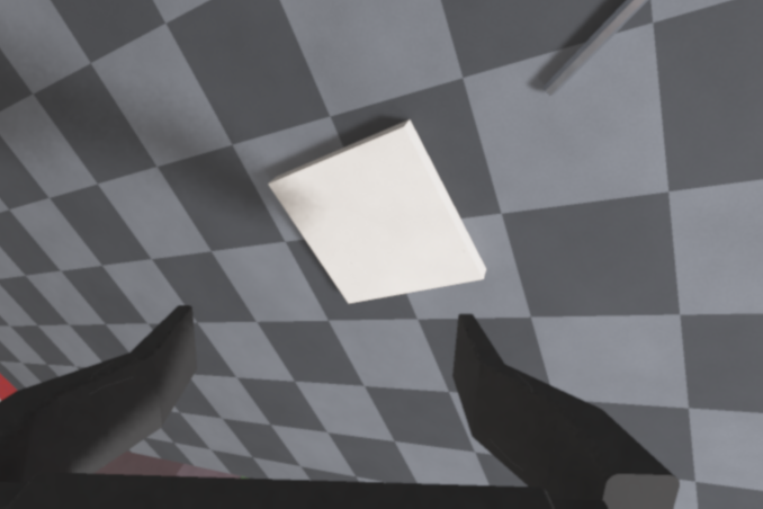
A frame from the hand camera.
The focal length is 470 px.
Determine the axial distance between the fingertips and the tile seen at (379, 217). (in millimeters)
The tile seen at (379, 217) is 57 millimeters ahead.
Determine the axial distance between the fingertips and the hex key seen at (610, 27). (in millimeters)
The hex key seen at (610, 27) is 8 millimeters ahead.
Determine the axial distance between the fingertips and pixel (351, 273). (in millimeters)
Pixel (351, 273) is 75 millimeters ahead.
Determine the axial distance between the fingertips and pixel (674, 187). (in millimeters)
Pixel (674, 187) is 17 millimeters ahead.
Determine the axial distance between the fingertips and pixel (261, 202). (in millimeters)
Pixel (261, 202) is 89 millimeters ahead.
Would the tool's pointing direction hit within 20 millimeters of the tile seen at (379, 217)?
no
